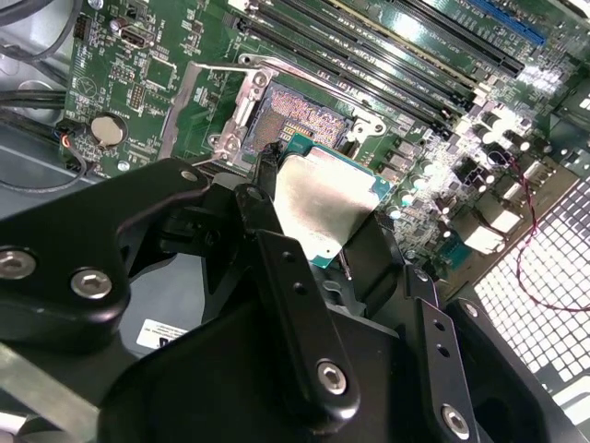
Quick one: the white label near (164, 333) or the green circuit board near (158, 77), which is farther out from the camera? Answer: The green circuit board, by depth.
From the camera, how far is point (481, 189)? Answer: It's about 252 mm away.
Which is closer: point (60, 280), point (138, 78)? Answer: Point (60, 280) is closer.
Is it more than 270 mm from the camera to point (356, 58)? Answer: no
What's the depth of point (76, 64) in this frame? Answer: The camera is 220 mm from point (76, 64).
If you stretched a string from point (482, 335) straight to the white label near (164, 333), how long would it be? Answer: The distance is about 154 mm.
